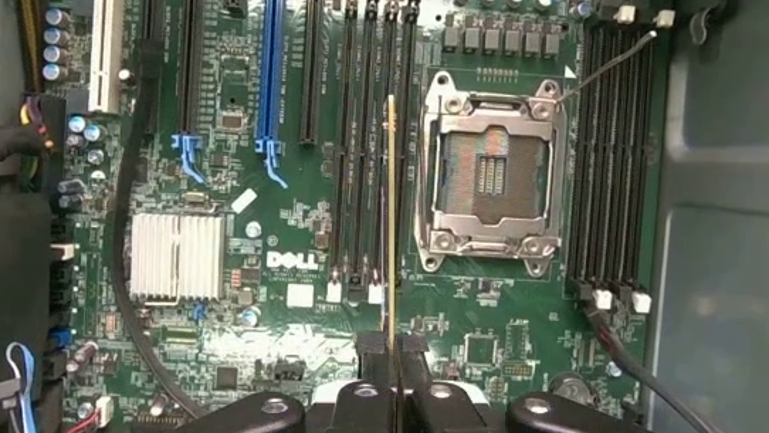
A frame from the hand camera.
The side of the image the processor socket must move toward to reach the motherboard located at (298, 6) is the left.
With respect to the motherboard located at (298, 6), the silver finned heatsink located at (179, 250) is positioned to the left in the frame.
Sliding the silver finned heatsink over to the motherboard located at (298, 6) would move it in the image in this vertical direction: up.
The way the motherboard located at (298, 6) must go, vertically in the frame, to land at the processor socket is down.
